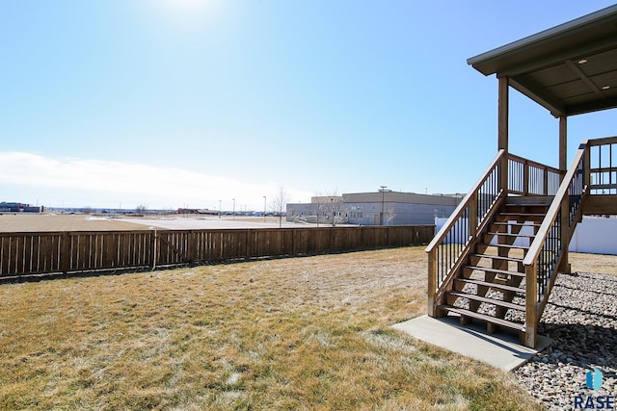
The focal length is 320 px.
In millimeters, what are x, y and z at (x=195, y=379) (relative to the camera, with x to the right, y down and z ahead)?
(-1029, 1585, 2914)

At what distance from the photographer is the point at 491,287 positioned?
4395 millimetres

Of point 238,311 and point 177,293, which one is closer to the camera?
point 238,311

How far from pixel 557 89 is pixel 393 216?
117 ft

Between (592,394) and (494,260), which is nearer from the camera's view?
(592,394)

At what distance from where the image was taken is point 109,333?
13.2 ft

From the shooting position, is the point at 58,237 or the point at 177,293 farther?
the point at 58,237

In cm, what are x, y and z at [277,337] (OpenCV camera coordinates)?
(-38, 161, 391)

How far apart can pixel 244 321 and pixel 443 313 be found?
2880 mm

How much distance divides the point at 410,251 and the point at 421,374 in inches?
438

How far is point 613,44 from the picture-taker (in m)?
4.55

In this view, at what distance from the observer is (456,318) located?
463 centimetres

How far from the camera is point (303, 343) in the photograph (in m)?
3.73

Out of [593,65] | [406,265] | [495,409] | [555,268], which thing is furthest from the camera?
[406,265]

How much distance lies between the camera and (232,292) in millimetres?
6227

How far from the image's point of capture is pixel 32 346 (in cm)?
360

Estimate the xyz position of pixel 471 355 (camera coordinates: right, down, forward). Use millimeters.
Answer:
(1727, 1590, 3391)

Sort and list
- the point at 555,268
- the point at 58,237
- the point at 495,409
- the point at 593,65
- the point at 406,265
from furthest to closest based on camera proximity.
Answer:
the point at 406,265 → the point at 58,237 → the point at 593,65 → the point at 555,268 → the point at 495,409

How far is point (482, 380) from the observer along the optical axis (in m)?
2.85

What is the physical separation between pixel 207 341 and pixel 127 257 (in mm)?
6233

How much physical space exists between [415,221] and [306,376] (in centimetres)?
4513

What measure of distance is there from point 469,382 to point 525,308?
4.80ft

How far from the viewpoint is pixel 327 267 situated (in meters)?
9.38
